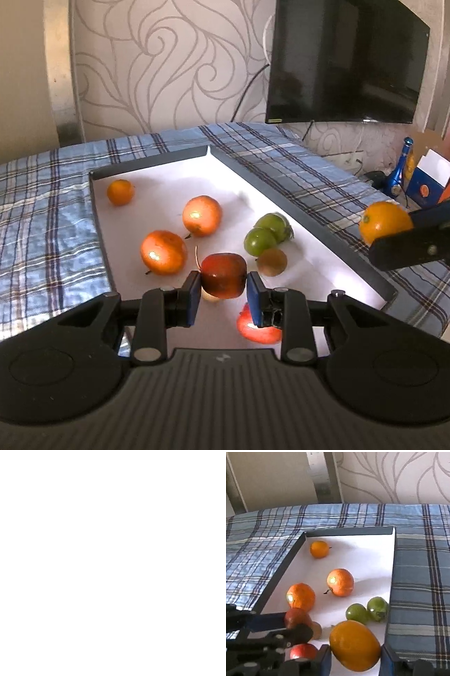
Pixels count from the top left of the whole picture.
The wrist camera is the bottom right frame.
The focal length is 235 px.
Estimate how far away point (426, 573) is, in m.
0.355
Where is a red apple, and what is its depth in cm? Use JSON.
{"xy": [295, 617], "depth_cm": 24.9}
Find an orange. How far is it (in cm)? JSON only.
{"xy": [354, 650], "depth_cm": 13.9}
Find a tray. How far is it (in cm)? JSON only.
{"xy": [351, 531], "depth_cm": 41.7}
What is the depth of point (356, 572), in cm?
37.8
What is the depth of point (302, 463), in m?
0.583
